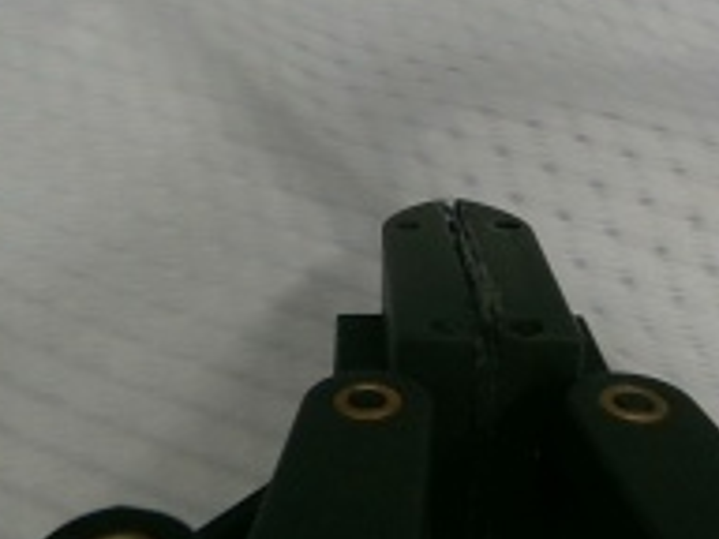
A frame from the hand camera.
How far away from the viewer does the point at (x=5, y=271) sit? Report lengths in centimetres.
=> 12.5 centimetres.
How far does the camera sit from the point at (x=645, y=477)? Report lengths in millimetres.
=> 62 millimetres.
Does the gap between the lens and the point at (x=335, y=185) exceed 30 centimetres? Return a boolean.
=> False
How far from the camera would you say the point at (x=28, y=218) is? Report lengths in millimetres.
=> 128 millimetres.
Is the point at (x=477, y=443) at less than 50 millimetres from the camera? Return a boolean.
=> False
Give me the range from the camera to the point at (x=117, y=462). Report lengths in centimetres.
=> 11.3 centimetres.
